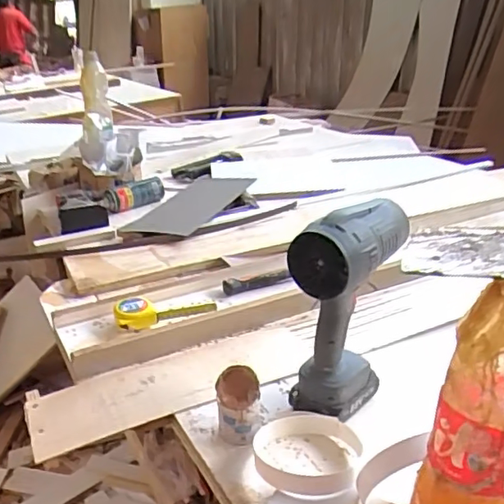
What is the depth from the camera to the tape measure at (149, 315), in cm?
92.3
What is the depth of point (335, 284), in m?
0.651
